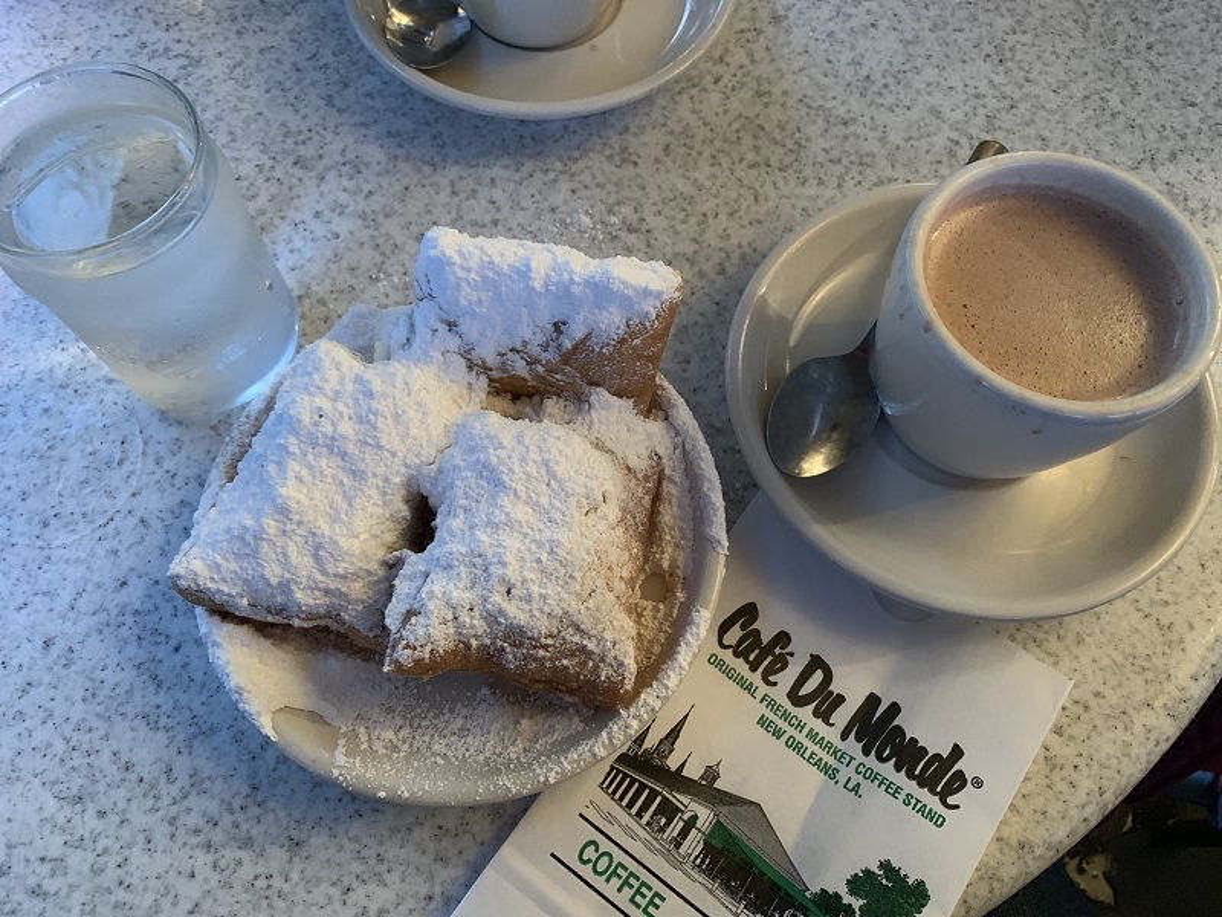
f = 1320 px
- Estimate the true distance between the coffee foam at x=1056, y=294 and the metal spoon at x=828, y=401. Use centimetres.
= 6.5
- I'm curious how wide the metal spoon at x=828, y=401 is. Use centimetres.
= 2.7
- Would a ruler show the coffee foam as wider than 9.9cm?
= No
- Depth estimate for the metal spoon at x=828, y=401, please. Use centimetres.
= 36.3
